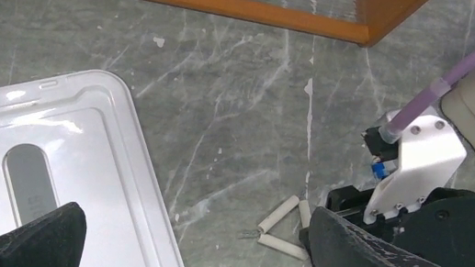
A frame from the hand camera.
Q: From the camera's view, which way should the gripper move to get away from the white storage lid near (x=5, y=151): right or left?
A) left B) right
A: B) right
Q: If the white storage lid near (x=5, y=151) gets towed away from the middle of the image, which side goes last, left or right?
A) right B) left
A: A) right
